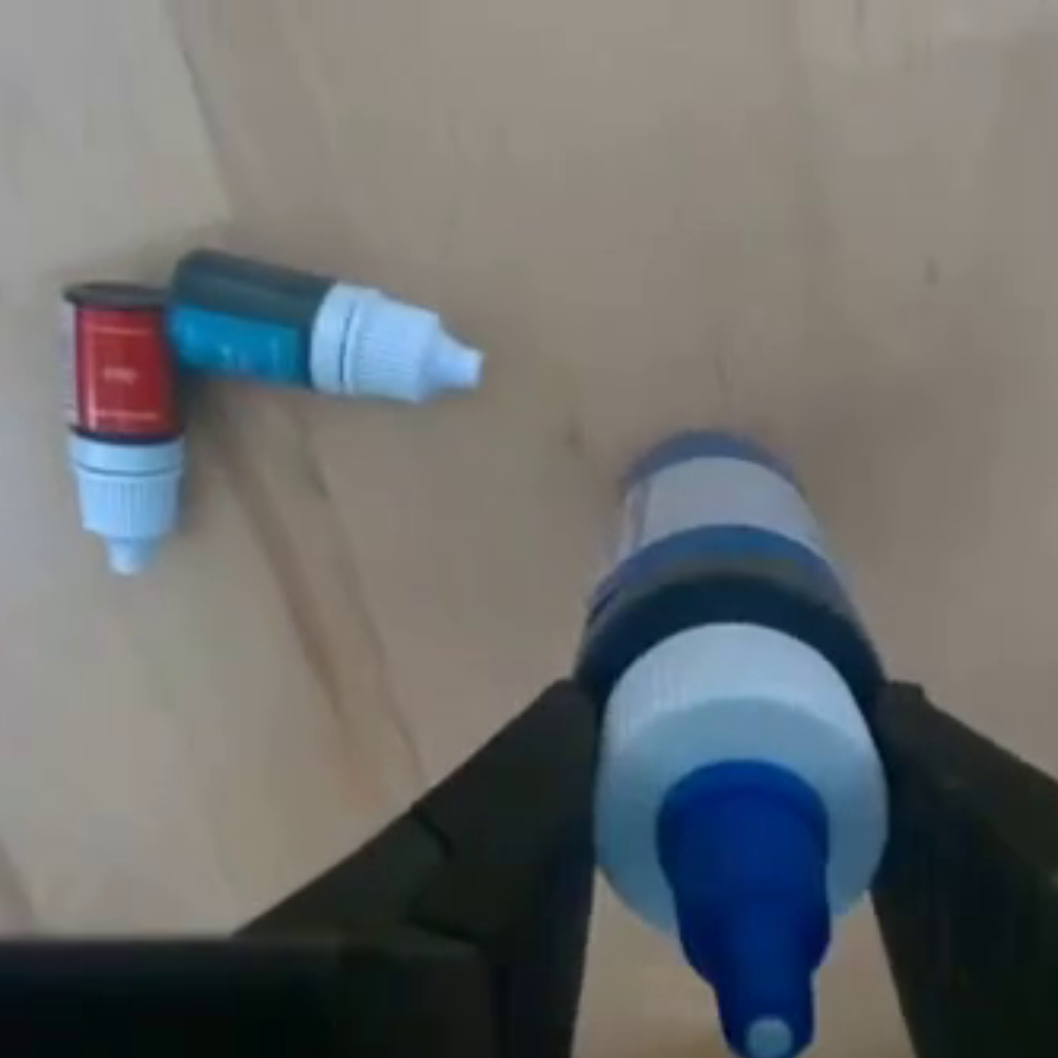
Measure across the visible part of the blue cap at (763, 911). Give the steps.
Real size: about 1.2 cm
Edges: (678, 911), (827, 911)
Size in the image = 827 - 678 = 149 px
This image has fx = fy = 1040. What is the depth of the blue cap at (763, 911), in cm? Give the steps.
Depth = focal length * real size / size in the image = 1040 * 1.2 / 149 = 8.4 cm
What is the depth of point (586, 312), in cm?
17.0
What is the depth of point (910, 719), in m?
0.096
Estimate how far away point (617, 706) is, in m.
0.095
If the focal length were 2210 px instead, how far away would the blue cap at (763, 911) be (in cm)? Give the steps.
Depth = focal length * real size / size in the image = 2210 * 1.2 / 149 = 17.8 cm
